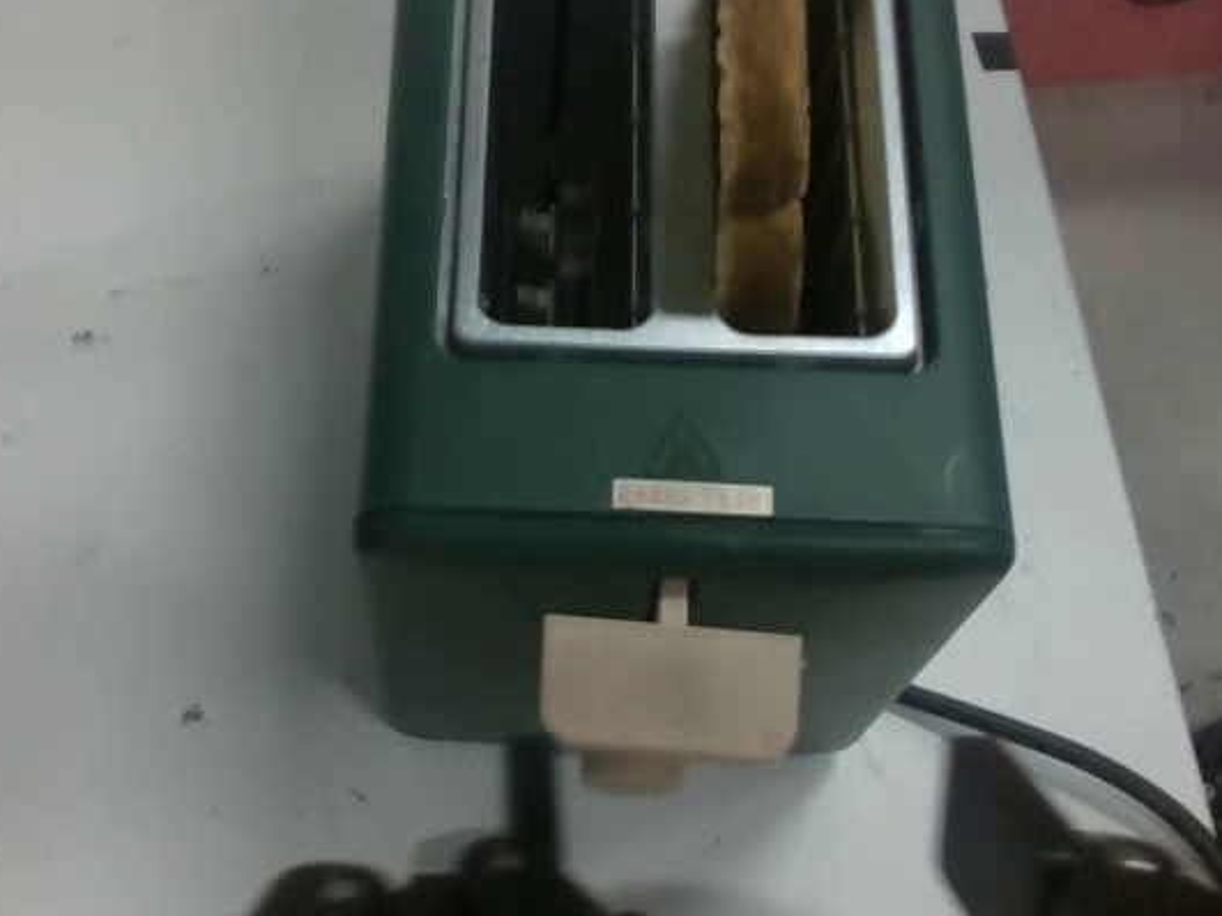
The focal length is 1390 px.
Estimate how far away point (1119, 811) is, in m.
0.405
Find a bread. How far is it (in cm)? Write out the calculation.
Pixel: (760, 258)
Edges: (722, 164), (809, 164)
Size in pixels = 809 - 722 = 87 px
True size: about 1.6 cm
Depth = focal length * true size / size in pixels = 1390 * 1.6 / 87 = 25.6 cm
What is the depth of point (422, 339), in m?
0.274
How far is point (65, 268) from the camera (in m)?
0.469
